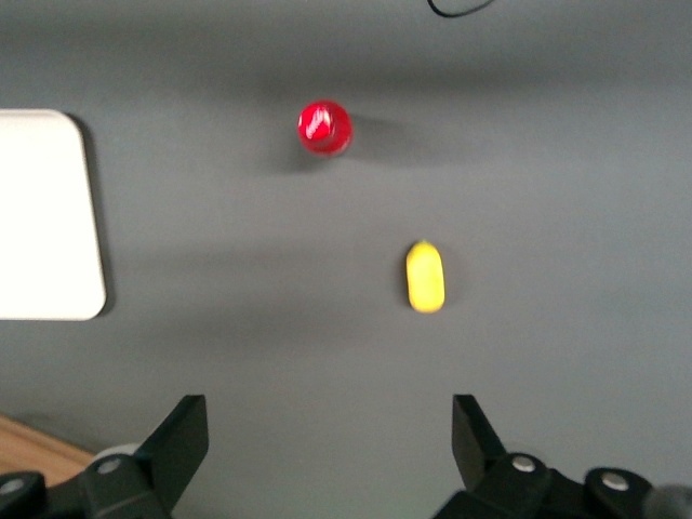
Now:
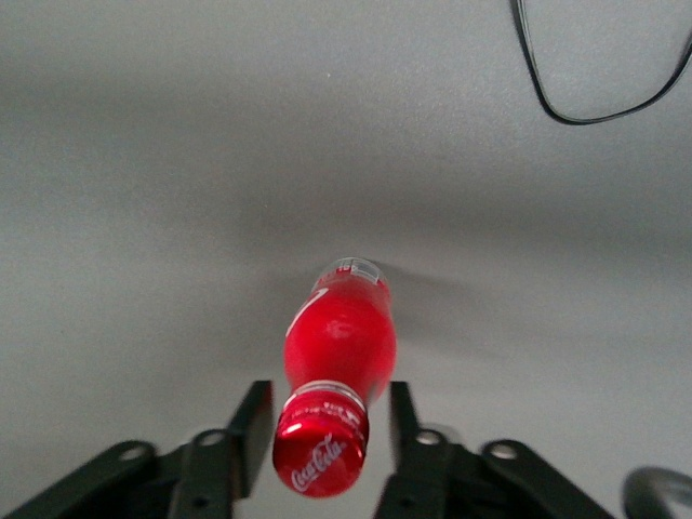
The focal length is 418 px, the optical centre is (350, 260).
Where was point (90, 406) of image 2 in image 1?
[180, 215]
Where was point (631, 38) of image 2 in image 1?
out of view
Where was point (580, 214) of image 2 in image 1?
[455, 72]
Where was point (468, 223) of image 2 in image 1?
[393, 82]
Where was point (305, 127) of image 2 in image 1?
[295, 31]
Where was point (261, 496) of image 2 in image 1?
[285, 264]
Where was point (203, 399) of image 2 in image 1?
[247, 204]
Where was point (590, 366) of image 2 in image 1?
[470, 164]
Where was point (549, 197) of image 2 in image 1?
[437, 63]
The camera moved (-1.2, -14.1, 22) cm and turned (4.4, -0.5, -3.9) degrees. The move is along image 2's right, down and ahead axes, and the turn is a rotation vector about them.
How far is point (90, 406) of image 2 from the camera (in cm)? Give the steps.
Same point in image 1: (180, 215)
Lens distortion: small
Without the rotation = (180, 215) rotated by (-4.4, 0.5, 3.9) degrees = (188, 236)
Shift in y = 236 − 406 = -170 px
Pixels from centre = 236 − 260 = -24 px
Depth = (focal length × move down − pixels from centre × move ahead) / shift = (418 × (-14.1) − (-24) × 22) / (-170) = (-5893.8 − (-528)) / (-170) = -5365.8 / (-170) = 31.6 cm
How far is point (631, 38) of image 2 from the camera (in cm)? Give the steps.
Same point in image 1: out of view, so can't triangulate
Depth ≈ 25.3 cm
